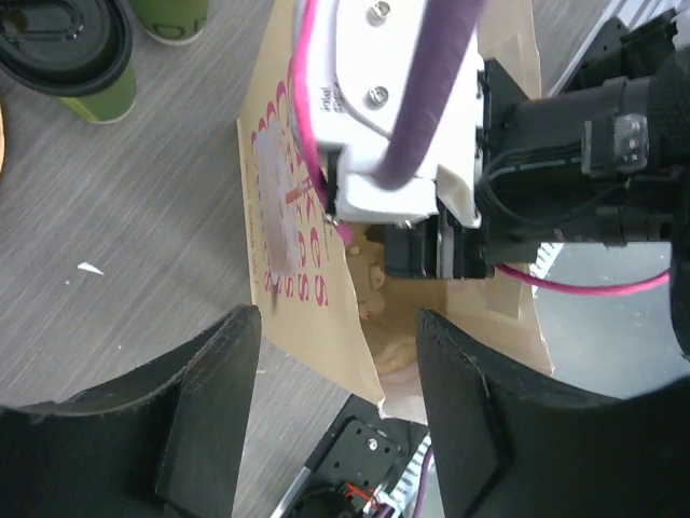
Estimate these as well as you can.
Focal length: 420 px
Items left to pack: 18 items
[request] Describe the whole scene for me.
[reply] A brown paper bag with pink printing stands open on a grey wood-look surface, and a white and black robot arm with pink and purple cables reaches over its opening. Two green cups are at the top left, one with a black lid. Two black gripper fingers come in from the bottom of the view.
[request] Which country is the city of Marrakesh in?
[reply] Marrakesh is in Morocco.
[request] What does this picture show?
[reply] It shows a robot arm reaching over an open brown paper bag, seen from above a pair of black gripper fingers, with green cups nearby.
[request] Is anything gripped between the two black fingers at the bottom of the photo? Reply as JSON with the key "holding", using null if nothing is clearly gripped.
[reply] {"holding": null}
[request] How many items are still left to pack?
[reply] 18 items
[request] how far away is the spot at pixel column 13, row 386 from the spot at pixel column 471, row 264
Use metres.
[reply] 0.409 m.
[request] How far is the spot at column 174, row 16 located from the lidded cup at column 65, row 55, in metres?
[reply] 0.107 m.
